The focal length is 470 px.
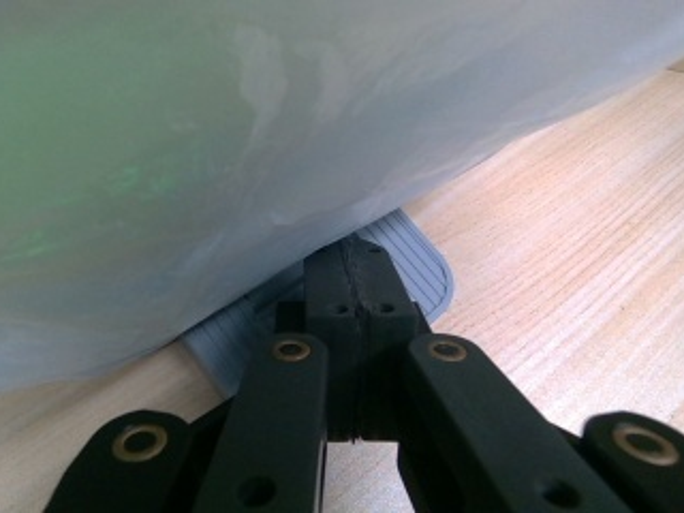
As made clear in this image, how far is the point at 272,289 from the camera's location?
0.109 metres

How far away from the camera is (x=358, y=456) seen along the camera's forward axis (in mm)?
104

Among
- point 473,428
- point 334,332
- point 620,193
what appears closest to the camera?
point 473,428

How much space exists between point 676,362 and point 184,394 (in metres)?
0.147

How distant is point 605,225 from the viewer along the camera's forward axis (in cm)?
17.5

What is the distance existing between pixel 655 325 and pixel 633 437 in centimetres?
11.6

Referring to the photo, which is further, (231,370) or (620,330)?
(620,330)

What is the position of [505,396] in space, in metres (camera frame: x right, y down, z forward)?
(0.021, 0.018, 0.062)

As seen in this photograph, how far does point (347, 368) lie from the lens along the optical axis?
3.13 inches

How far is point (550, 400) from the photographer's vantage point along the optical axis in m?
0.131

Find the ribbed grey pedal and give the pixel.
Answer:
[422, 266]

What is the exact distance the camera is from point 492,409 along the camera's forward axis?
2.35 inches

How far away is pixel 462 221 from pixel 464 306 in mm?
32

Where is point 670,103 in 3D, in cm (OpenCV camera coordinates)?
(15.2, -7.1, 22.9)

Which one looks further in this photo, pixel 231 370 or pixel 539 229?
pixel 539 229

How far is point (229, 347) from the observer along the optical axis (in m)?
0.097

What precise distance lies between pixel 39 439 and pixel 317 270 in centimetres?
7.3

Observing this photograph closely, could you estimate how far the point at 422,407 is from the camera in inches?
2.60
